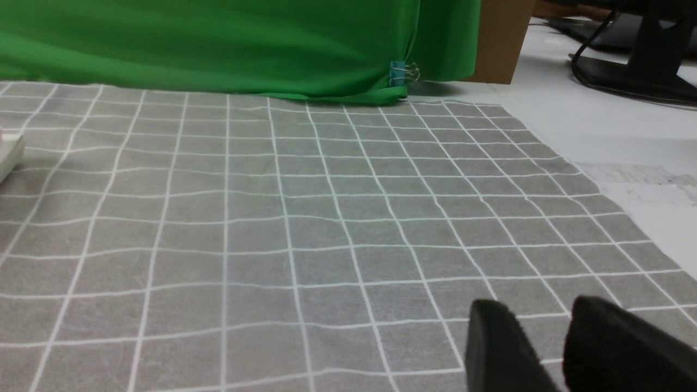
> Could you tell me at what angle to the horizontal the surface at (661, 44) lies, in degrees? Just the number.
88
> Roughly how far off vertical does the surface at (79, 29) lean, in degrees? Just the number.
1
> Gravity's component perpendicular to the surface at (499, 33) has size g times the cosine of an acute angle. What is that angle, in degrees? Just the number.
89
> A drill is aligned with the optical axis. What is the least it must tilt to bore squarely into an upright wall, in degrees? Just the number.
31
